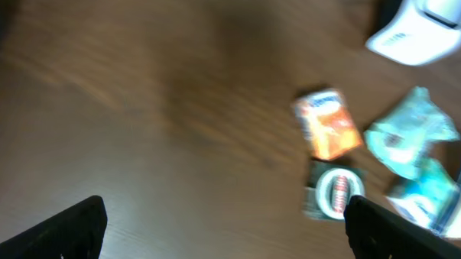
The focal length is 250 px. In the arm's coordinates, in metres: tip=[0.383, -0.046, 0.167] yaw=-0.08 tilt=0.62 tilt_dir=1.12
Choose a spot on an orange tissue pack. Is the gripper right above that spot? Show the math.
Orange tissue pack: at (332, 137)
Where the gripper would land: (179, 172)
Offset right in the picture ≈ 0.164 m
Offset up in the picture ≈ 0.040 m
Picture right, in the arm's axes = (cos(yaw), sin(yaw)) = (cos(-0.08), sin(-0.08)) = (0.997, -0.080)
Picture up, in the arm's axes = (-sin(yaw), cos(yaw)) = (0.080, 0.997)
Move = offset right * picture right + offset up * picture up = 0.164 * (0.997, -0.080) + 0.040 * (0.080, 0.997) = (0.167, 0.027) m
Target = tip + move = (0.383, -0.046) + (0.167, 0.027) = (0.550, -0.019) m
Length of the move = sqrt(0.167^2 + 0.027^2) = 0.169 m
Lined up (within 0.02 m)? 0.169 >= 0.02, so no
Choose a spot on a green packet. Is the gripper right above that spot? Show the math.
Green packet: at (417, 125)
Where the gripper would land: (179, 172)
Offset right in the picture ≈ 0.285 m
Offset up in the picture ≈ 0.058 m
Picture right, in the arm's axes = (cos(yaw), sin(yaw)) = (cos(-0.08), sin(-0.08)) = (0.997, -0.080)
Picture up, in the arm's axes = (-sin(yaw), cos(yaw)) = (0.080, 0.997)
Move = offset right * picture right + offset up * picture up = 0.285 * (0.997, -0.080) + 0.058 * (0.080, 0.997) = (0.289, 0.035) m
Target = tip + move = (0.383, -0.046) + (0.289, 0.035) = (0.672, -0.011) m
Length of the move = sqrt(0.289^2 + 0.035^2) = 0.291 m
Lined up (within 0.02 m)? 0.291 >= 0.02, so no
